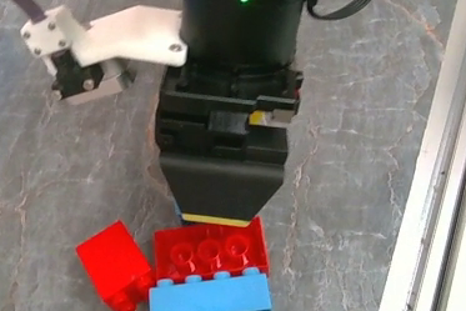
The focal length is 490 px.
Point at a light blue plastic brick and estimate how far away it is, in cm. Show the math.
Position in the image: (225, 304)
Edges: (150, 310), (269, 296)
Size in the image = sqrt((269 - 150)^2 + (310 - 296)^2) = 120 px
Physical size ≈ 6.3 cm
Depth = focal length * physical size / size in the image = 490 * 6.3 / 120 = 25.7 cm
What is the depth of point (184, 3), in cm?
20.8
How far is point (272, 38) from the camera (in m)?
0.203
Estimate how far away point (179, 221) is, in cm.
32.0
